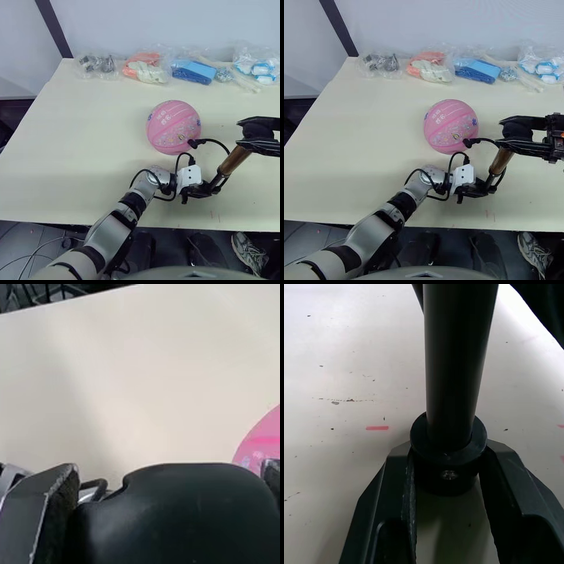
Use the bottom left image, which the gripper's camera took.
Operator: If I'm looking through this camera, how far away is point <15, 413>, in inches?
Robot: 23.5 inches.
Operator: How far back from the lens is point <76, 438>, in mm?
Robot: 548 millimeters.
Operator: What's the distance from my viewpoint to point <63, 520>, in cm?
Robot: 8.3 centimeters.
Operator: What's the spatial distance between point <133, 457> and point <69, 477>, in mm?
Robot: 423 millimeters.
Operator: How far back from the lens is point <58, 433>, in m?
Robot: 0.559 meters.
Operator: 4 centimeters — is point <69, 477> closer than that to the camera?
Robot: No.
